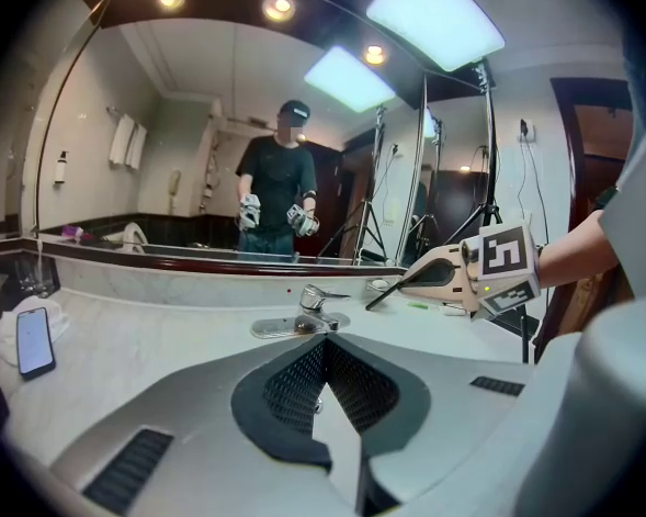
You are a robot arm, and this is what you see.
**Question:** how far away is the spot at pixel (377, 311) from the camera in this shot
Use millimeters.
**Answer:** 550 mm.

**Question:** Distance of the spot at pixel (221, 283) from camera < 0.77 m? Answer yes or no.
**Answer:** Yes.

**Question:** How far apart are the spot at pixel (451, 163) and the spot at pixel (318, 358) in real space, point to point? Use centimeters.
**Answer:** 114.4 cm.

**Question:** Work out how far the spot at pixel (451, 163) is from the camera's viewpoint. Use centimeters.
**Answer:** 72.1 cm.

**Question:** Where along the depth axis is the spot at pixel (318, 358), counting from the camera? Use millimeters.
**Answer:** 95 mm.

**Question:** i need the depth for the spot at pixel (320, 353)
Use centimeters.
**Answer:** 9.7 cm.

